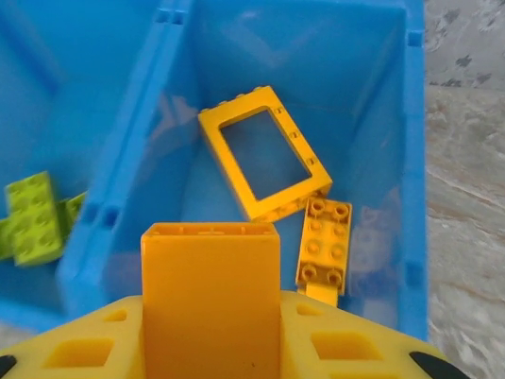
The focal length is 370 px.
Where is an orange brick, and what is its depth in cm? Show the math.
Position in the image: (211, 301)
Edges: (143, 310), (279, 310)
Span in pixels = 279 - 143 = 136 px
Physical span ~ 3.0 cm
Depth = focal length * physical span / span in pixels = 370 * 3.0 / 136 = 8.2 cm
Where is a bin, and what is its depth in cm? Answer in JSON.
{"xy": [414, 136], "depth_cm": 18.4}
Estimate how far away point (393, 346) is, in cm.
6.4
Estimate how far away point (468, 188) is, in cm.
28.4
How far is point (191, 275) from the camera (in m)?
0.079
